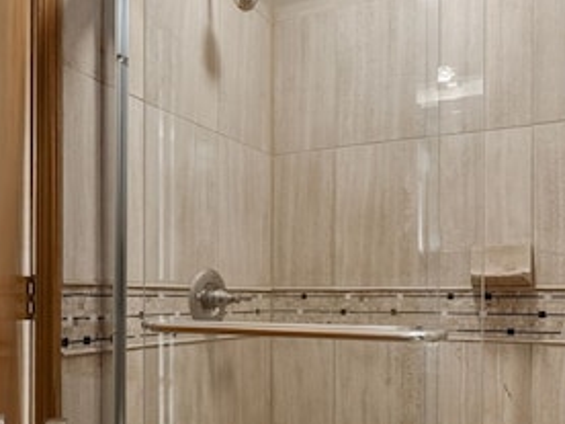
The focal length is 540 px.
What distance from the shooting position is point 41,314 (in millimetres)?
1242

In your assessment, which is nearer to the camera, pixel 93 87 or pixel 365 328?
pixel 365 328

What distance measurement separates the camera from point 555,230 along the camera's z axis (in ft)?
5.25

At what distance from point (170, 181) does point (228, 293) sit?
13.2 inches

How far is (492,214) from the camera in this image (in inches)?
66.2

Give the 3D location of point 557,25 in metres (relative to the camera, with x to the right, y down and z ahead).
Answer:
(0.83, -0.54, 1.69)

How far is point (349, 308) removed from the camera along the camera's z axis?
122cm

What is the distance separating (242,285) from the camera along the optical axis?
4.43 ft

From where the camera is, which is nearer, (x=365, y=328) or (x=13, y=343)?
(x=13, y=343)

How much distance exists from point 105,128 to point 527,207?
1228mm

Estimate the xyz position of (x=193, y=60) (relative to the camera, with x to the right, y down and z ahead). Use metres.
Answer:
(-0.22, -0.37, 1.48)

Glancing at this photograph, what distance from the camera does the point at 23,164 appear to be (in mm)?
1196

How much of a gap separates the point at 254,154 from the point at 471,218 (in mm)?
561

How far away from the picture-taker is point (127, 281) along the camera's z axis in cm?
144

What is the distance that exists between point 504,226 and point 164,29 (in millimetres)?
1116

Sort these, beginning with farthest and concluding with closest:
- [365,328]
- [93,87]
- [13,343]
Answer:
[93,87] > [365,328] > [13,343]

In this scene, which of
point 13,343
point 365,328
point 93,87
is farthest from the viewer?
point 93,87

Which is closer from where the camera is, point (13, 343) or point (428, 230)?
point (13, 343)

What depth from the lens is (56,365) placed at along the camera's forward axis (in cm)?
125

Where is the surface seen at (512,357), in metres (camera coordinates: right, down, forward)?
(0.72, 0.46, 1.59)

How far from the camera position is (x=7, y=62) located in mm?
997

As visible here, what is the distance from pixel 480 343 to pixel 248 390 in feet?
2.07

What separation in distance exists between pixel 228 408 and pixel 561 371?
100 centimetres
